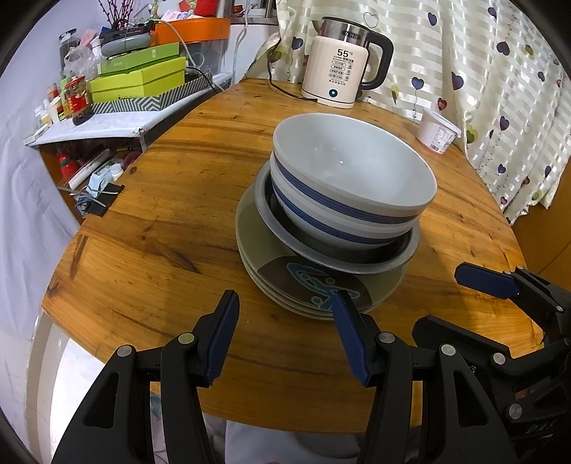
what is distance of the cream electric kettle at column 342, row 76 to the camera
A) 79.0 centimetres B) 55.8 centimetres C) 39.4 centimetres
C)
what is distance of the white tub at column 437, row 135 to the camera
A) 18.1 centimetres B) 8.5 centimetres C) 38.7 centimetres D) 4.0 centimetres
C)
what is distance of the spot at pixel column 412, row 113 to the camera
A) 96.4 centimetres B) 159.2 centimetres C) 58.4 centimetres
C)
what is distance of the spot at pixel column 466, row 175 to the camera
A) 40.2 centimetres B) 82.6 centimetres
A)
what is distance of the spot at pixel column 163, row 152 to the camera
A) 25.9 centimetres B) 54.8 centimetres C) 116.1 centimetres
A)
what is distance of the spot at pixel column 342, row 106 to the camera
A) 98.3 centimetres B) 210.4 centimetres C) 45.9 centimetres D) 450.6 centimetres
C)
